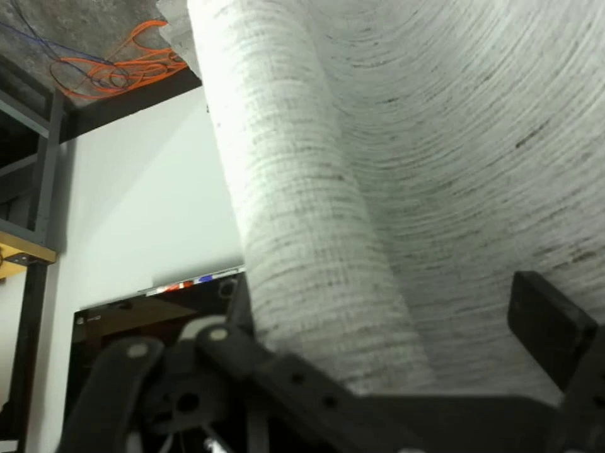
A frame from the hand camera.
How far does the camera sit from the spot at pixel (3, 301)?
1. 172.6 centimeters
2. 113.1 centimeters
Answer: 1
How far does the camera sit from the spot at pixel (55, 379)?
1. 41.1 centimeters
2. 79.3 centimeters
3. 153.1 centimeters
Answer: 3
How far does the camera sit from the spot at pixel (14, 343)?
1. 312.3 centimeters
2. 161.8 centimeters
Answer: 2
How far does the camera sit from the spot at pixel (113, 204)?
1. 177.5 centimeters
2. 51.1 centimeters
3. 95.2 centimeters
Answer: 1
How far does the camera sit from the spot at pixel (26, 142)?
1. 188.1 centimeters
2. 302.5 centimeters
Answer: 1
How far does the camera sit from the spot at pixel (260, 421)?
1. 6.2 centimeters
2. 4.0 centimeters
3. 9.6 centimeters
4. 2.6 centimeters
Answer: 3
